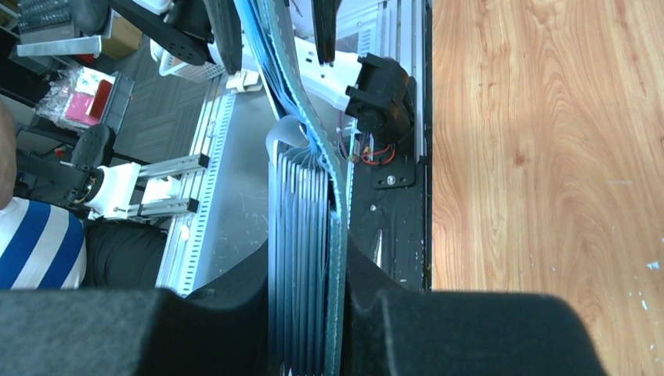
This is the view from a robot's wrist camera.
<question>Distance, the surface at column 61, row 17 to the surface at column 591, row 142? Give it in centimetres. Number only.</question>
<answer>76</answer>
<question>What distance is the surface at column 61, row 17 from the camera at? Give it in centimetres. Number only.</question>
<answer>51</answer>
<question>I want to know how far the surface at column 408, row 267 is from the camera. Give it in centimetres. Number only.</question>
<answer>47</answer>
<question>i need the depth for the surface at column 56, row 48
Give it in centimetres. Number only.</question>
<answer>54</answer>
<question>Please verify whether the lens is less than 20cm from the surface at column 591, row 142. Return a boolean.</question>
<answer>False</answer>
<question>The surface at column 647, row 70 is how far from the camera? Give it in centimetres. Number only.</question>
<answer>40</answer>
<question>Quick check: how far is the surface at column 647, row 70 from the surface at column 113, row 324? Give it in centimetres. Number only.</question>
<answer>57</answer>
